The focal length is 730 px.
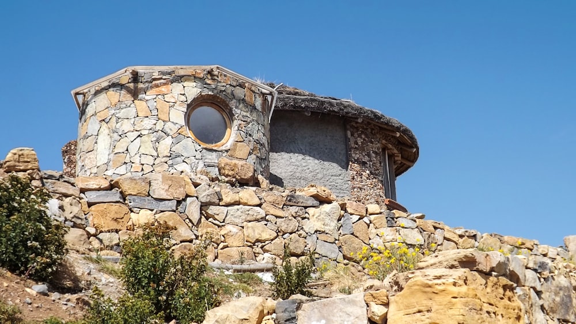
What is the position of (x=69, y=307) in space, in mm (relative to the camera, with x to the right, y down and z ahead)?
(-2259, 1506, 7590)

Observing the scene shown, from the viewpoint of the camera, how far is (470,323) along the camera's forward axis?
651cm

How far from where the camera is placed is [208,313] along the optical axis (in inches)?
292

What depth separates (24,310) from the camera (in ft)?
23.6

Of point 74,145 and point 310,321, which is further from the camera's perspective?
point 74,145

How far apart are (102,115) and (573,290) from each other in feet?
25.3

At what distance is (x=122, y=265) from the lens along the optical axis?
9.10m

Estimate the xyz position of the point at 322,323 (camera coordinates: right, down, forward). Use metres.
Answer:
(0.35, 1.62, 7.37)

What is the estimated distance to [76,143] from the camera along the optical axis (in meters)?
14.5

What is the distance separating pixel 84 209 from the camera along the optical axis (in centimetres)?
1015

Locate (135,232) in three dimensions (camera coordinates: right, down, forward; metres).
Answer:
(-2.11, 0.98, 10.16)

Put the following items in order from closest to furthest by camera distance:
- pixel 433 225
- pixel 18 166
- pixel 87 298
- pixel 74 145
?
pixel 87 298 < pixel 18 166 < pixel 433 225 < pixel 74 145

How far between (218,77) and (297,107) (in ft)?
9.06

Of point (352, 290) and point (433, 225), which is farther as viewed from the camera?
point (433, 225)

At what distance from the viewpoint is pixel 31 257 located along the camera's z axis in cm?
801

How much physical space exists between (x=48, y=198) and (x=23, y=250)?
33.1 inches

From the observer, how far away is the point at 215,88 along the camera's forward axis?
12.3 m

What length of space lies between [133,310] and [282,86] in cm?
930

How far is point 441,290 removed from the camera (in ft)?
22.1

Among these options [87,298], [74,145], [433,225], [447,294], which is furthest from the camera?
[74,145]

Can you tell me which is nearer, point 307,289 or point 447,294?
point 447,294

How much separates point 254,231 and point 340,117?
17.4 ft

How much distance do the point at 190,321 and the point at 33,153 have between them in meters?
4.02
